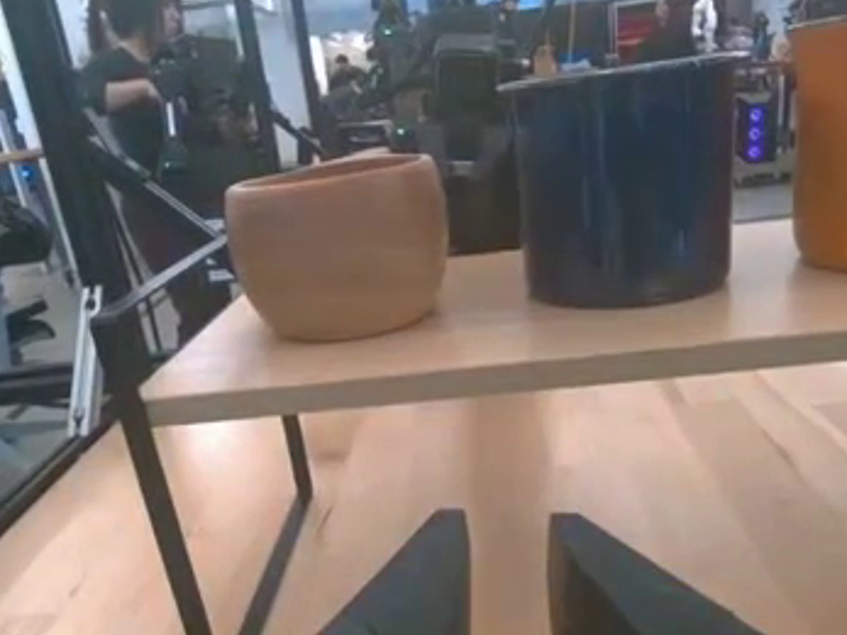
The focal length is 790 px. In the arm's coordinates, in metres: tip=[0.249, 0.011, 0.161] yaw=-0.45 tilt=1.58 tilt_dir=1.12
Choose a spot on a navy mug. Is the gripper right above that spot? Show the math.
Navy mug: at (626, 128)
Where the gripper would land: below the image
Offset right in the image ~ 0.073 m
Offset up in the image ~ 0.221 m
Image right, in the arm's axes = (cos(yaw), sin(yaw)) = (cos(-0.45), sin(-0.45)) = (0.900, -0.435)
Image up, in the arm's axes = (-sin(yaw), cos(yaw)) = (0.435, 0.900)
Move = offset right * image right + offset up * image up = 0.073 * (0.900, -0.435) + 0.221 * (0.435, 0.900) = (0.162, 0.167) m
Goal = tip + move = (0.249, 0.011) + (0.162, 0.167) = (0.411, 0.178) m
Distance to move = sqrt(0.162**2 + 0.167**2) = 0.233 m
Lined up (within 0.02 m)? 0.233 >= 0.02, so no
